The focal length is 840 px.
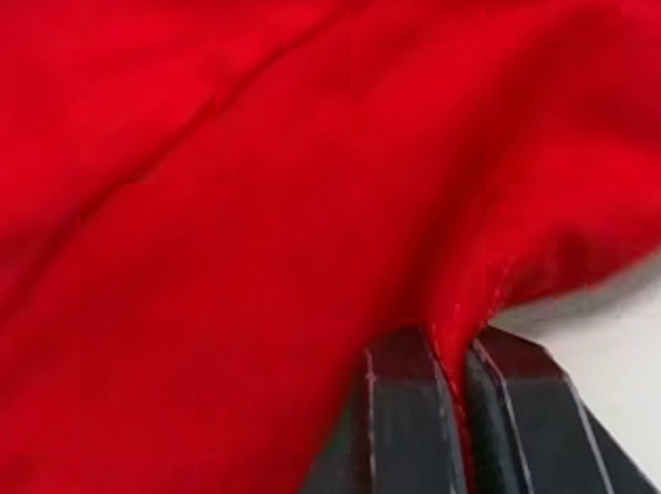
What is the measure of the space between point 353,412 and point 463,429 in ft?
0.034

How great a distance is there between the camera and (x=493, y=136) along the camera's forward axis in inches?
4.19

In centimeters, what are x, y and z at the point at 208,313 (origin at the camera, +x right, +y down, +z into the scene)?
(-1.5, 0.8, 10.5)

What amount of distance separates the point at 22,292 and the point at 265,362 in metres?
0.037

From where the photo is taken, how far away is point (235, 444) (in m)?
0.094

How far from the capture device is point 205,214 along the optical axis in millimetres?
112

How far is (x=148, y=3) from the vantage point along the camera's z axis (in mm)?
132

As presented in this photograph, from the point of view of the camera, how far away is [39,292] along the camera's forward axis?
4.42 inches

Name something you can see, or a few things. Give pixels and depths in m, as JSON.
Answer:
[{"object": "t-shirt", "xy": [203, 138], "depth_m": 0.117}]

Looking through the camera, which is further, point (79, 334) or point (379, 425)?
point (79, 334)

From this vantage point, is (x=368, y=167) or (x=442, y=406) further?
(x=368, y=167)

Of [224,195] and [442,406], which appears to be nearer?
[442,406]

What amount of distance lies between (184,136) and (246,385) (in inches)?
1.59

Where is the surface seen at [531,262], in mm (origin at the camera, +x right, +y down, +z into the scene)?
(23, 2, 96)

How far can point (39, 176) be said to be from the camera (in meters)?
0.119

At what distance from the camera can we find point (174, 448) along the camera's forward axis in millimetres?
97

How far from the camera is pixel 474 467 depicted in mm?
72

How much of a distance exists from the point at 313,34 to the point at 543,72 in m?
0.035
